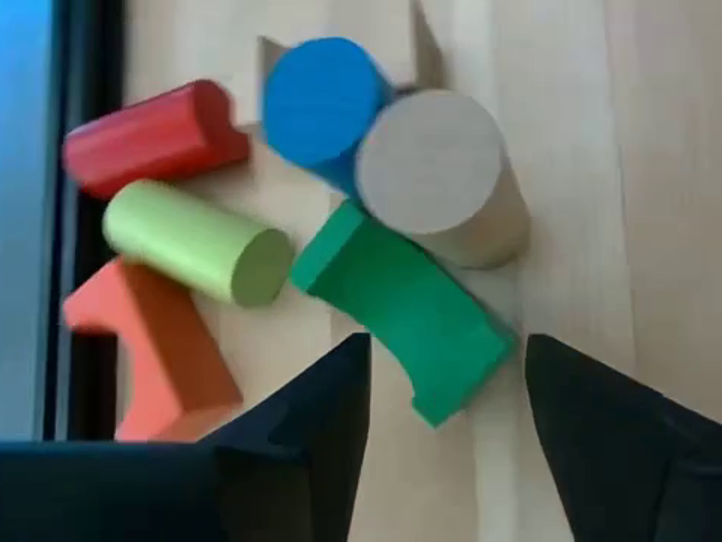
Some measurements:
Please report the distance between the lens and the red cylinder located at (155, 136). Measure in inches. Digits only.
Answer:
6.7
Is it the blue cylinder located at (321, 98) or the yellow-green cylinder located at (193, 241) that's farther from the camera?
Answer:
yellow-green cylinder
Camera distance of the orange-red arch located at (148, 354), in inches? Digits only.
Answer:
6.2
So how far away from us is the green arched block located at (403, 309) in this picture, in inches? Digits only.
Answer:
5.2
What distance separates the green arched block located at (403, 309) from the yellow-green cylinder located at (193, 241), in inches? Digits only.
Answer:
2.8
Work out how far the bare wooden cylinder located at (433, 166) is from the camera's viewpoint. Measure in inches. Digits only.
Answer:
3.7
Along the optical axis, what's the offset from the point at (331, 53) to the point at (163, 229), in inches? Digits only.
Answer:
2.2
